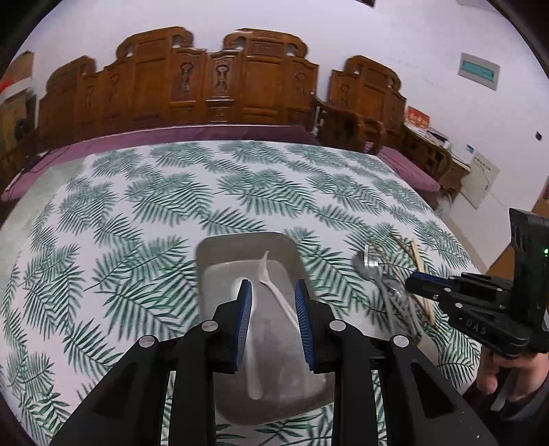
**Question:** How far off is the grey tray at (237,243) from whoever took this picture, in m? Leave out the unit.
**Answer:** 0.269

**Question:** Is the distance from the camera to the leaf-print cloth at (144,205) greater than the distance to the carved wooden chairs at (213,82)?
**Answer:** Nope

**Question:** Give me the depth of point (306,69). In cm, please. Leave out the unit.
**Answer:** 103.0

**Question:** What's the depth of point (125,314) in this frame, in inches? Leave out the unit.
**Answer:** 8.0

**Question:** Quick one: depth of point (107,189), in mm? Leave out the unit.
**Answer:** 369

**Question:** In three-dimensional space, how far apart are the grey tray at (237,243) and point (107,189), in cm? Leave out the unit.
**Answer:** 37.3

